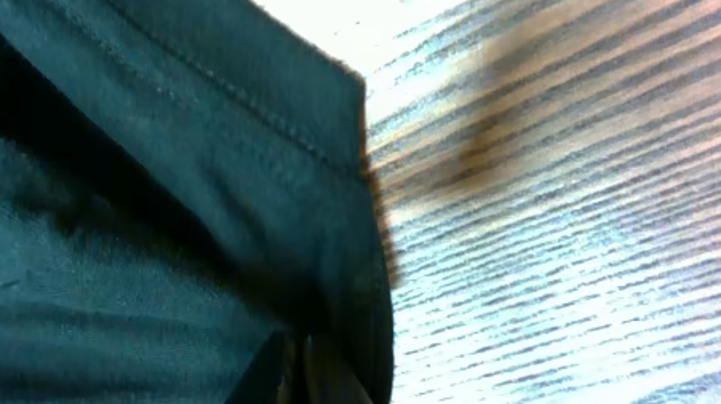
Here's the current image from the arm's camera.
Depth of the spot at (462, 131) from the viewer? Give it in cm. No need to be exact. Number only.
11
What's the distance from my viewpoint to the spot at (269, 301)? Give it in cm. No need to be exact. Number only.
13
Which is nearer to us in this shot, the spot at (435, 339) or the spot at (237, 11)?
spot at (237, 11)
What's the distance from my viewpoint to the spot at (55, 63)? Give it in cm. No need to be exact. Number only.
11
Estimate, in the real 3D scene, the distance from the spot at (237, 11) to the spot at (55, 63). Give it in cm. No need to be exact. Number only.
5
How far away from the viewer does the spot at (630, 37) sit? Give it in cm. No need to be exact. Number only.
10
